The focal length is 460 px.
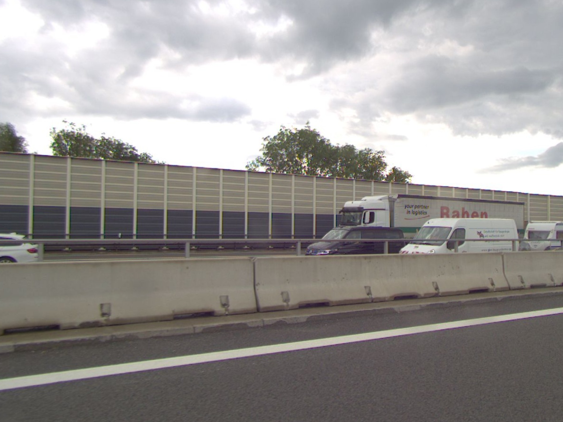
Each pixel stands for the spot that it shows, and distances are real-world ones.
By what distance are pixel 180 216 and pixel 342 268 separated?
2669cm

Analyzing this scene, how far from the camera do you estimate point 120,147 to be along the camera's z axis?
8160 centimetres

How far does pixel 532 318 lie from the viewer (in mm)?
7322

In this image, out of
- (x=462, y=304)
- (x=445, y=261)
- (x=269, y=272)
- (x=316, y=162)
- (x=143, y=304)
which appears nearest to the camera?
(x=143, y=304)

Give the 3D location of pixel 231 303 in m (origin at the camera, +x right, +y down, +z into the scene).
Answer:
(-0.76, 1.35, 7.11)

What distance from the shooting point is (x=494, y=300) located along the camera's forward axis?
876 centimetres

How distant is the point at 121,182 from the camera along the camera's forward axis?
31.8m

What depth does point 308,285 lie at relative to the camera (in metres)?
7.79

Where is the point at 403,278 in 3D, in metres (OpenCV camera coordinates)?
(2.35, 1.26, 8.76)

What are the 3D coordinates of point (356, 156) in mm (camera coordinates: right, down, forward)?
(8535, -5935, 52542)

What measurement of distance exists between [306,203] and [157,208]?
1192cm

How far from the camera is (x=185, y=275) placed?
6.96 meters

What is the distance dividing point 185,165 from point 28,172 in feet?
31.4

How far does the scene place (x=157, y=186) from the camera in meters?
32.9

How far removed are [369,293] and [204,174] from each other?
90.0 feet

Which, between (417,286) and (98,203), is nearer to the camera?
(417,286)

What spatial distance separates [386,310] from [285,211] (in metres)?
29.6

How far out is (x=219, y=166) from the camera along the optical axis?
1372 inches

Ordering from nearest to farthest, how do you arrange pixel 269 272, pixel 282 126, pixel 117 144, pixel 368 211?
pixel 269 272, pixel 368 211, pixel 282 126, pixel 117 144

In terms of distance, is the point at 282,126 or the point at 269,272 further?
the point at 282,126

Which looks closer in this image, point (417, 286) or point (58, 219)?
point (417, 286)

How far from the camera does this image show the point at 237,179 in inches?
1403

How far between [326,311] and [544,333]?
3230 mm
